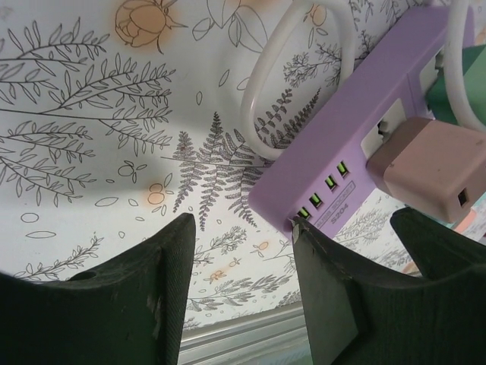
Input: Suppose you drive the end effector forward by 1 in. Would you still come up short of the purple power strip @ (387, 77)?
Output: Yep.
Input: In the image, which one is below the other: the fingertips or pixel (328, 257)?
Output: Pixel (328, 257).
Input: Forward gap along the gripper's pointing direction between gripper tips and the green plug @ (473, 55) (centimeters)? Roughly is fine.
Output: 7
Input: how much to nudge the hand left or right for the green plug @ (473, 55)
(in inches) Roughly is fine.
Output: right: 5
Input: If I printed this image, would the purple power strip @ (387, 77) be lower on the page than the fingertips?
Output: Nope.
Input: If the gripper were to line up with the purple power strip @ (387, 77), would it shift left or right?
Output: right
